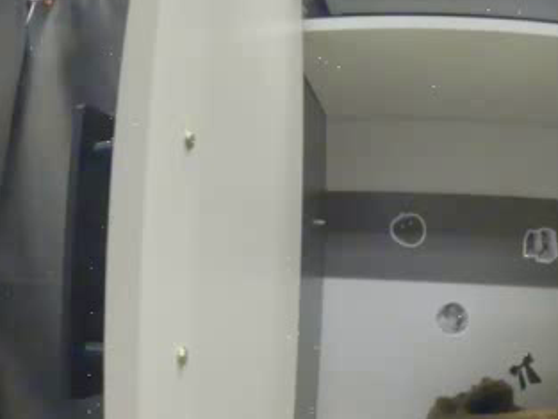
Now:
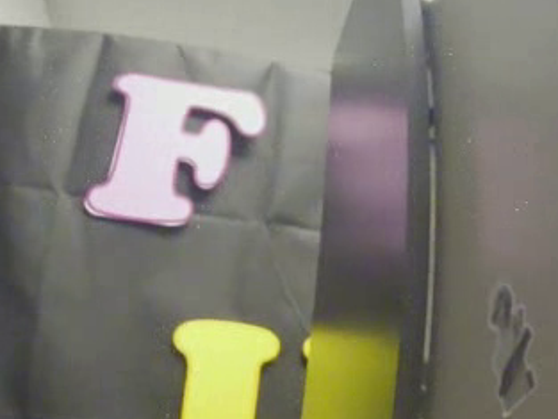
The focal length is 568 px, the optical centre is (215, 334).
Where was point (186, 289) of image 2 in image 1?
hidden
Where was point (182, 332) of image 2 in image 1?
hidden
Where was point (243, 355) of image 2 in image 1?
hidden
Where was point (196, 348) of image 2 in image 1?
hidden
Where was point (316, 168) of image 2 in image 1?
hidden
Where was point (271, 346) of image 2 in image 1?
hidden
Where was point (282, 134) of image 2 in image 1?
hidden
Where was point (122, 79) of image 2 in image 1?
hidden
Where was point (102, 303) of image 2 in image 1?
hidden
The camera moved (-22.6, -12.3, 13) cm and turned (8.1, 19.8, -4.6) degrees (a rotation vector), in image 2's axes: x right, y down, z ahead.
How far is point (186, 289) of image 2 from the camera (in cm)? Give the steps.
Match in image 1: hidden, so can't triangulate
Depth by eye ≈ 96.4 cm
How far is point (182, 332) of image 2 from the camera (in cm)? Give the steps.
Match in image 1: hidden, so can't triangulate
Depth by eye ≈ 94.0 cm
